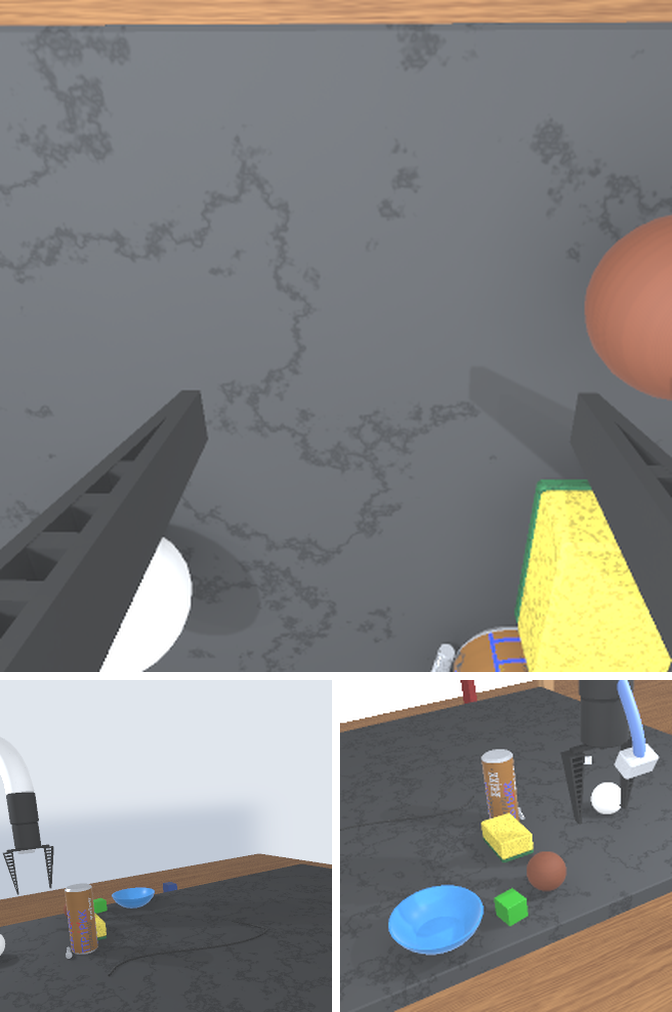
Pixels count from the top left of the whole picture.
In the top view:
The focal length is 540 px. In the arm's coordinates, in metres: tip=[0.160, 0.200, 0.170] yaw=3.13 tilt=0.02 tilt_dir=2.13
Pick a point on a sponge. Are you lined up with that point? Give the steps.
Sponge: at (579, 590)
Spot straight below the gripper: (385, 266)
Gap right in the image ≈ 0.073 m
Gap up in the image ≈ -0.115 m
Image right, in the arm's axes = (cos(yaw), sin(yaw)) = (cos(3.13), sin(3.13)) = (-1.000, 0.012)
Image up, in the arm's axes = (-sin(yaw), cos(yaw)) = (-0.012, -1.000)
Move = gap right · image right + gap up · image up = 0.073 · (-1.000, 0.012) + (-0.115) · (-0.012, -1.000) = (-0.072, 0.116) m
Goal = tip + move = (0.160, 0.200) + (-0.072, 0.116) = (0.088, 0.316) m
Distance to move = √((-0.072)² + 0.116²) = 0.137 m
Lined up (within 0.02 m)? 0.137 ≥ 0.02, so no
